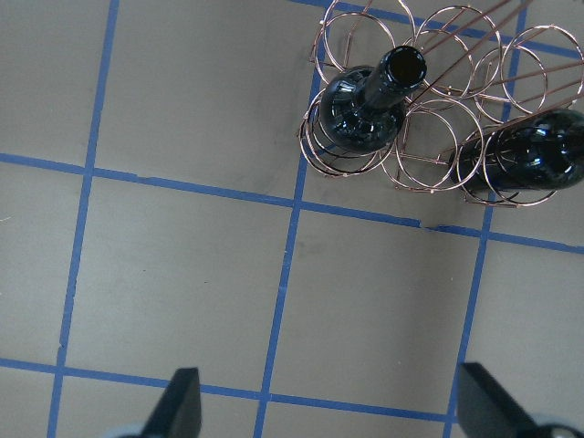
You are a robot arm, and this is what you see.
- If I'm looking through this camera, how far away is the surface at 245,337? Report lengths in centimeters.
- Roughly 51.3 centimeters
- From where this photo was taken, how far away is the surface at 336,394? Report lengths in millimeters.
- Roughly 526 millimeters
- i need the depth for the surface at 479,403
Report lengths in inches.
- Roughly 5.0 inches
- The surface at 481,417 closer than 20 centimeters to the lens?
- Yes
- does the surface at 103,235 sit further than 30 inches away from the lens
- No
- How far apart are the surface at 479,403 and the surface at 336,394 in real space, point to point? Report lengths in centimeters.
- Roughly 43.2 centimeters
